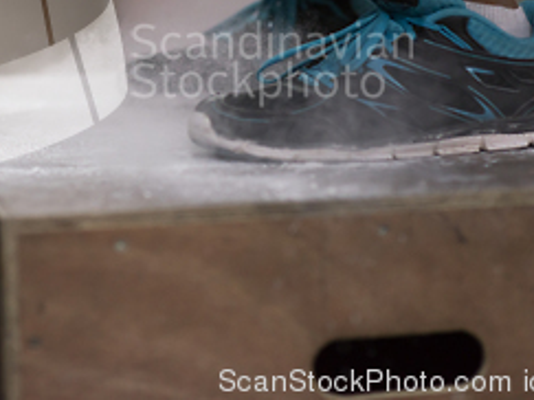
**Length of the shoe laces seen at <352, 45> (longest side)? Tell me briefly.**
Around 13.3 cm, longest side.

